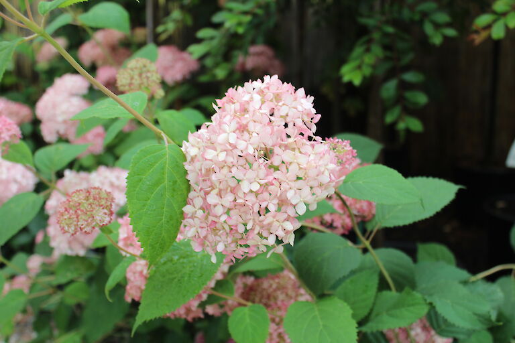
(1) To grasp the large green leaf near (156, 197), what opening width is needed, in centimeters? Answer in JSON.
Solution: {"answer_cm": 4.4}
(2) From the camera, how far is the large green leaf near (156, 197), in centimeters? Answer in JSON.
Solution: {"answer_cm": 53.2}
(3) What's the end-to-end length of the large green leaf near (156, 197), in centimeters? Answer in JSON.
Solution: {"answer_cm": 8.8}
